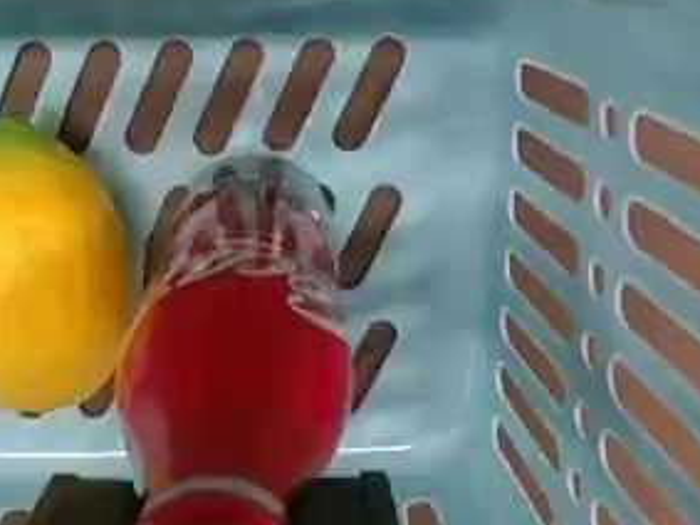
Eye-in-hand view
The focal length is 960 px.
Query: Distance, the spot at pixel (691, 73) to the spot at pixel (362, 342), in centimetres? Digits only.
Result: 17.2
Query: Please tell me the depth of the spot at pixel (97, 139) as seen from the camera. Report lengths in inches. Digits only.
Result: 11.6
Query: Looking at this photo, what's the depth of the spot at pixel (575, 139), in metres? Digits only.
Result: 0.242
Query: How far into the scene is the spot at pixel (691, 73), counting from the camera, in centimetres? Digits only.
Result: 17.4
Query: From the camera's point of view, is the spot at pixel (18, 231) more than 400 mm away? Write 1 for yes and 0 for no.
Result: 0
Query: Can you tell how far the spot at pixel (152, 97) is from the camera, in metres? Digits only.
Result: 0.292
